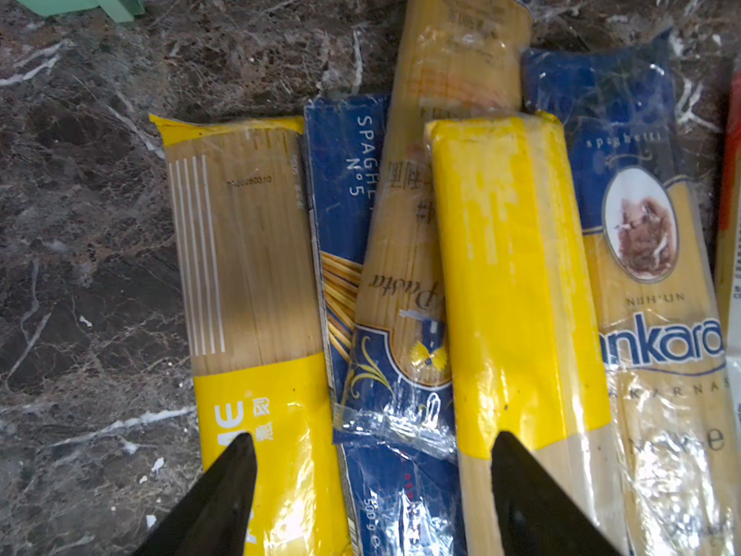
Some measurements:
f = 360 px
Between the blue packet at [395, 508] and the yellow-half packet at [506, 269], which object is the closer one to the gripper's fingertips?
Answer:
yellow-half packet
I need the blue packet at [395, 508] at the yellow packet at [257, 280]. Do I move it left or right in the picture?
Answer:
left
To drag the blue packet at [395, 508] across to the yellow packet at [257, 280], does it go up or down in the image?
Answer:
up
